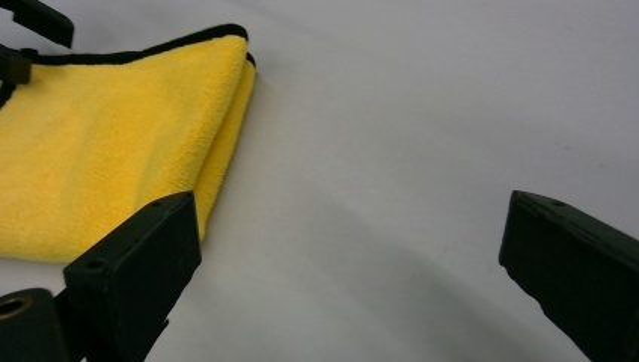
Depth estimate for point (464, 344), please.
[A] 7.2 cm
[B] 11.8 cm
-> B
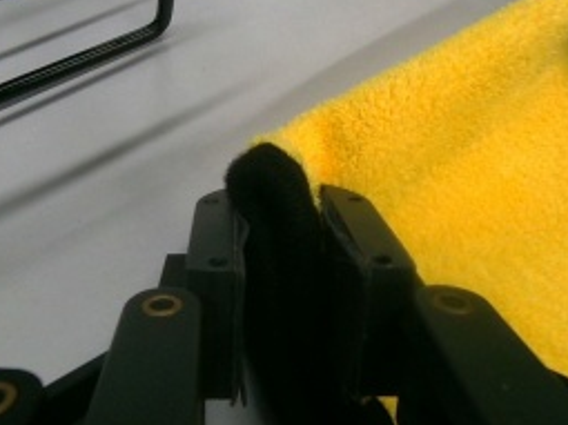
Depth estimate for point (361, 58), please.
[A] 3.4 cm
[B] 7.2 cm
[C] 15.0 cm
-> C
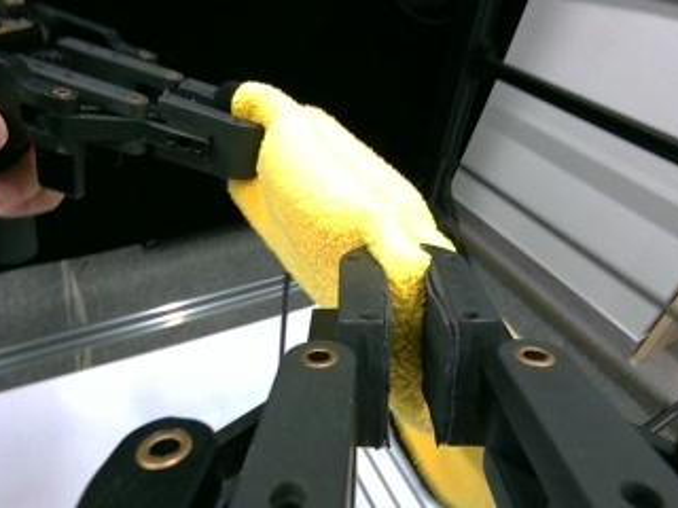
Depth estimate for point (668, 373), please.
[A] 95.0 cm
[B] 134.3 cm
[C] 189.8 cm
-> B
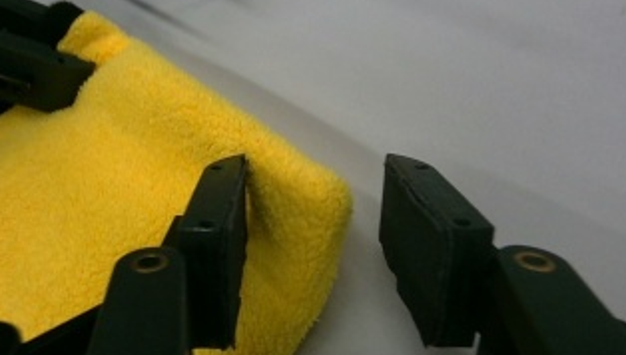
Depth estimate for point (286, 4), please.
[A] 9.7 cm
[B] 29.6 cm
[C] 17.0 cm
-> C
